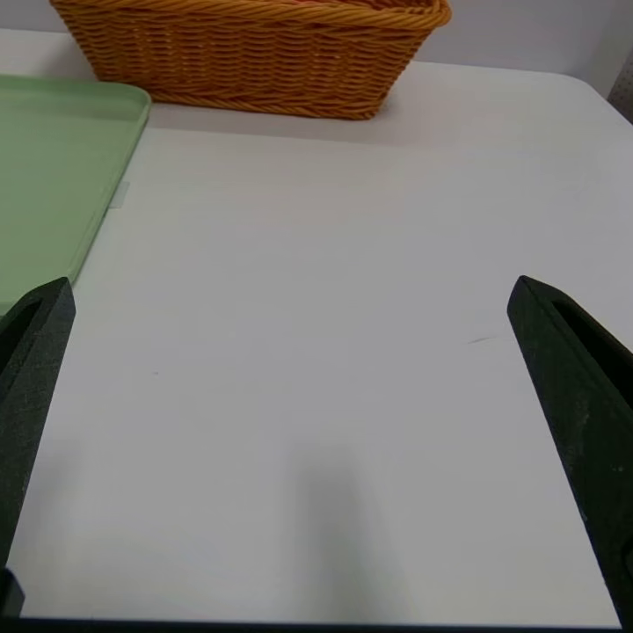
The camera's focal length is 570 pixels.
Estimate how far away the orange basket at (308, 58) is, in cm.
42.3
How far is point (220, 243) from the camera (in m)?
0.319
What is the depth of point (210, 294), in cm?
28.6
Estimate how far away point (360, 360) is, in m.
0.259
